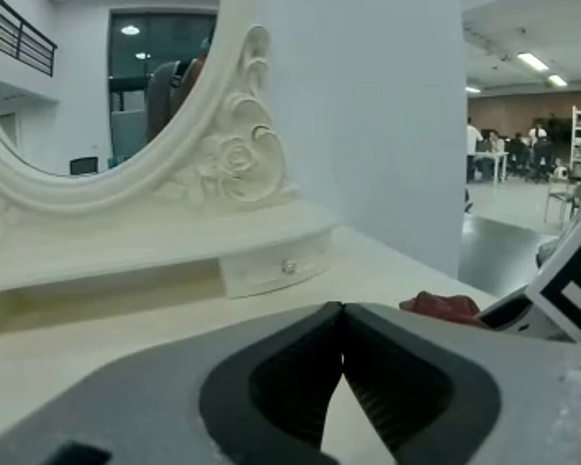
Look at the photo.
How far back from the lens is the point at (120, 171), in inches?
13.4 inches
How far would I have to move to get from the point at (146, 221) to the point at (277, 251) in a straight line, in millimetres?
219 millimetres
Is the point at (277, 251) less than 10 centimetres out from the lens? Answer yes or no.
no
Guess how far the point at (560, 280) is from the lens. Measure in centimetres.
8.6 centimetres
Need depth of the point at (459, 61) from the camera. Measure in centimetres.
59.2 centimetres
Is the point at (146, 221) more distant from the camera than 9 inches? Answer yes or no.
yes
